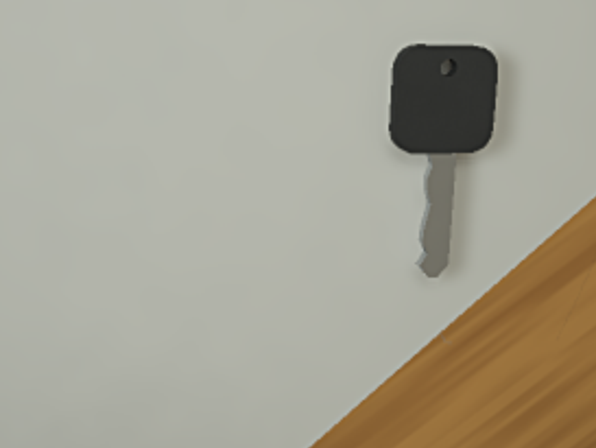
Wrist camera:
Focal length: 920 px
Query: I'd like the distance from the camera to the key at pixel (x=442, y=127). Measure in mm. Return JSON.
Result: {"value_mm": 208}
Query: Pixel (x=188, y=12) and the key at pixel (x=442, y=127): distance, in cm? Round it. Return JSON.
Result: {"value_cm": 6}
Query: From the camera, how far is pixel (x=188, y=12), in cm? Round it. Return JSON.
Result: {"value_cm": 19}
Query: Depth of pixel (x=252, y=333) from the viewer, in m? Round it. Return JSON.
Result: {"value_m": 0.21}
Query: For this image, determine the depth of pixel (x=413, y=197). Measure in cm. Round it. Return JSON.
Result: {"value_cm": 21}
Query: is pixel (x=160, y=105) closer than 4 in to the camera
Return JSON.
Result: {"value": false}
